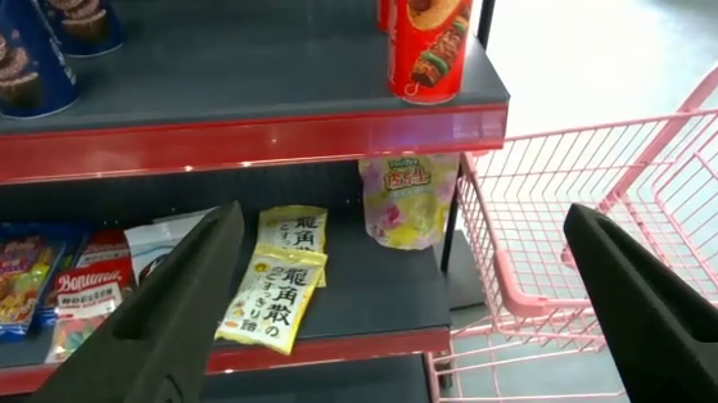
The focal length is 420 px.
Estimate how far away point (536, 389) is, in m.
1.085
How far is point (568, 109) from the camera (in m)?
1.897
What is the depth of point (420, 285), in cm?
74.8
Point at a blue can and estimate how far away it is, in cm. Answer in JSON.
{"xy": [13, 57], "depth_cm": 32.4}
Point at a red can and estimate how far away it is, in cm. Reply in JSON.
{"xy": [429, 21], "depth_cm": 30.4}
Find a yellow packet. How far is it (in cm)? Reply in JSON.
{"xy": [266, 308], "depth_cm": 68.1}
